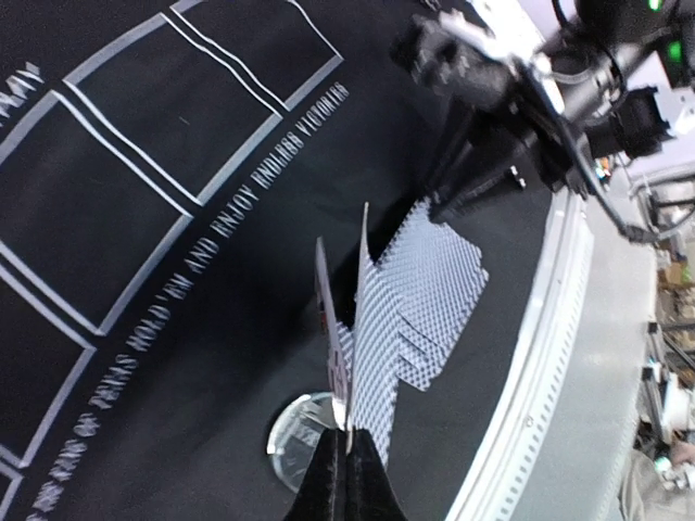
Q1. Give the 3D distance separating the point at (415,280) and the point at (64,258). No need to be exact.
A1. 19 cm

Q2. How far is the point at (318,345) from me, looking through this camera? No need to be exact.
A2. 19 cm

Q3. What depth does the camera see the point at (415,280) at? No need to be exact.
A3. 22 cm

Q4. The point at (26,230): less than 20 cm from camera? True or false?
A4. true

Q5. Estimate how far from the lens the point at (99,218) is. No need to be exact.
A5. 14 cm

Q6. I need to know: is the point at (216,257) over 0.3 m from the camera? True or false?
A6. false

